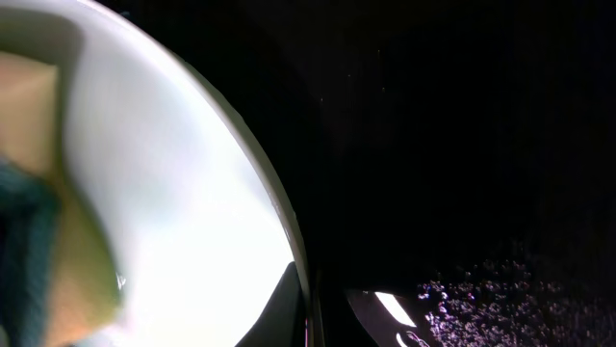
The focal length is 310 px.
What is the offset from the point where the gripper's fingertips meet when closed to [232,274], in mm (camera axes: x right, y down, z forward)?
(-26, 2, 18)

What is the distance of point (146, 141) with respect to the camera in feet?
0.360

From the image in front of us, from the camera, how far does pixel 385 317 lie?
0.100m

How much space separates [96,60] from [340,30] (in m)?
0.085

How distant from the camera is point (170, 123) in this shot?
0.105 m

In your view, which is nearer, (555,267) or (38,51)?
(555,267)

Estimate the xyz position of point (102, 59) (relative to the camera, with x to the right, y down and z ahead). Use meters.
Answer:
(-0.069, -0.039, 0.106)

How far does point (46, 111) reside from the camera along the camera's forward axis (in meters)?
0.115

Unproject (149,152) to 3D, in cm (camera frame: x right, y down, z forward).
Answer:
(-5.5, -0.7, 11.1)

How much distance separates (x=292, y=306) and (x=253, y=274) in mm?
47

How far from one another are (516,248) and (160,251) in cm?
11.9

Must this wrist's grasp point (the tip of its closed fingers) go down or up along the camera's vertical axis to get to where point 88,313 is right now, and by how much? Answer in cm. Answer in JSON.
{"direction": "down", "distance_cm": 2.6}

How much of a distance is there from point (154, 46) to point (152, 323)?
109 millimetres

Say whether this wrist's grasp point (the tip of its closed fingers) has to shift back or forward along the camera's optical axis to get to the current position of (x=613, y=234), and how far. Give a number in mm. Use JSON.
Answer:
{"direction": "back", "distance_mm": 22}

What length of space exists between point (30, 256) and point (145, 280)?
44mm

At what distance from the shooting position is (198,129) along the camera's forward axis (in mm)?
103

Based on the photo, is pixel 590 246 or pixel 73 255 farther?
pixel 73 255

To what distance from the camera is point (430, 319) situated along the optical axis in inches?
3.73

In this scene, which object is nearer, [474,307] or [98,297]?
[474,307]

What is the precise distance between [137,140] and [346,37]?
8.0 cm

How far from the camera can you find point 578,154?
0.071 m

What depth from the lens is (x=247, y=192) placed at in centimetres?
10.3

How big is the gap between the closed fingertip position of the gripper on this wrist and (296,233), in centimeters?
1.6

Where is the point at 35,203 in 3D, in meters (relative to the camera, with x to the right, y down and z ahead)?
(-0.105, 0.012, 0.120)

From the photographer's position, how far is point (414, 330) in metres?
0.098
